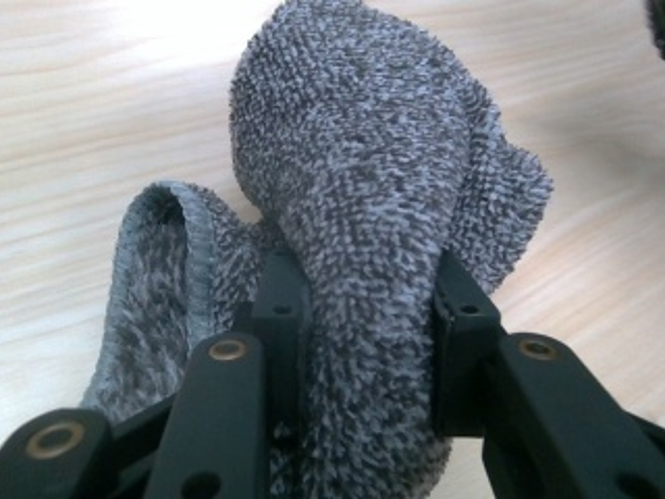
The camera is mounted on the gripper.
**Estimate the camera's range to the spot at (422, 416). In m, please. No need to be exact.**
It's 0.07 m away.

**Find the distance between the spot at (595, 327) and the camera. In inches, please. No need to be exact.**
It's 7 in away.

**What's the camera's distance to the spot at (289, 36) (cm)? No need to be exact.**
I'd estimate 10 cm.

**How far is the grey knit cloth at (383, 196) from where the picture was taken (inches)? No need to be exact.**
Maybe 3 in.

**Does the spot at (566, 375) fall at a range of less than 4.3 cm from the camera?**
no

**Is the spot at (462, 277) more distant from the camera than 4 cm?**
yes

